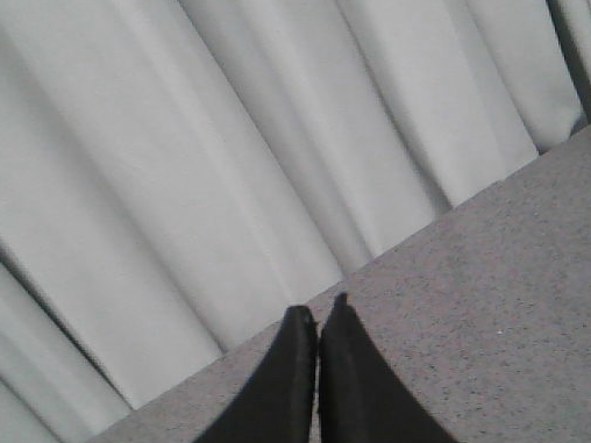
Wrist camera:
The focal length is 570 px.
Say which is more distant from the camera: the point at (x=565, y=71) or the point at (x=127, y=429). point at (x=565, y=71)
Estimate the distance from the camera to the point at (x=444, y=155). [centimetres] Number only. 66.6
What's the distance between the point at (x=405, y=97) and the point at (x=127, y=429), in centimetres? Number only. 45.7
How far off is the point at (x=177, y=288) from whoever took this picture, in centimetres? Number only. 62.6
What's the as-the-crow-flies distance from the point at (x=565, y=71) to the point at (x=157, y=141), in centimetres? Number only. 51.0
What is the distance between the camera and the point at (x=158, y=149), in centimetres? Number only. 58.3
